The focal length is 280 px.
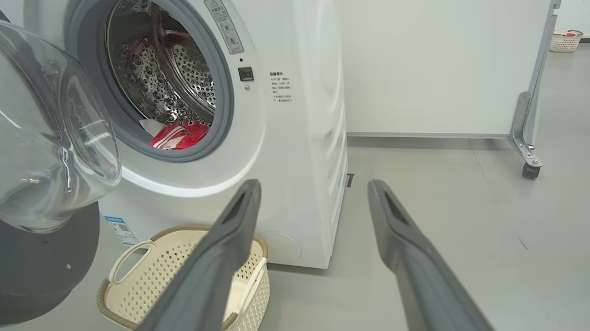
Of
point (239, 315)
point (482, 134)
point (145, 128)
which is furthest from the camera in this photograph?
point (482, 134)

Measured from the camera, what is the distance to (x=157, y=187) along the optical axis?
1.865 ft

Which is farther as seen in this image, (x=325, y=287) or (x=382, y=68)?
(x=382, y=68)

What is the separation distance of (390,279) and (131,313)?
1.603ft

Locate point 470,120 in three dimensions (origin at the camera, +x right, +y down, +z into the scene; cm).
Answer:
(52.9, -13.7, 82.0)

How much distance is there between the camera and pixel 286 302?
0.53 meters

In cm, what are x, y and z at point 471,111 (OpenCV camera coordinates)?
(52.2, -16.1, 80.5)

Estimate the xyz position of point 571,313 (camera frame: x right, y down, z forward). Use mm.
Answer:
(396, 212, 350)

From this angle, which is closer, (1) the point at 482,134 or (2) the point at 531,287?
(2) the point at 531,287

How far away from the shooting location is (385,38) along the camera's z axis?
0.77m

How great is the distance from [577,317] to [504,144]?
1.908ft

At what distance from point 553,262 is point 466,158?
41.5 cm

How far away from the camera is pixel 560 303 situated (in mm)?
369

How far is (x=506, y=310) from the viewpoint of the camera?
15.33 inches

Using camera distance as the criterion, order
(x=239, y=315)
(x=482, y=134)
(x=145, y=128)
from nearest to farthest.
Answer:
(x=239, y=315) < (x=145, y=128) < (x=482, y=134)

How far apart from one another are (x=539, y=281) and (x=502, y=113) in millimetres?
547

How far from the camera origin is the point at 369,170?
0.87m

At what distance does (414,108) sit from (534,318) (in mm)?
625

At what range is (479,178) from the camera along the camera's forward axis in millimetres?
694

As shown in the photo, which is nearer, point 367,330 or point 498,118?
point 367,330

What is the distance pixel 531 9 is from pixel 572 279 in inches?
24.72

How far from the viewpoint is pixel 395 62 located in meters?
0.80

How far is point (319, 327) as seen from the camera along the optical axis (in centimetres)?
47.0
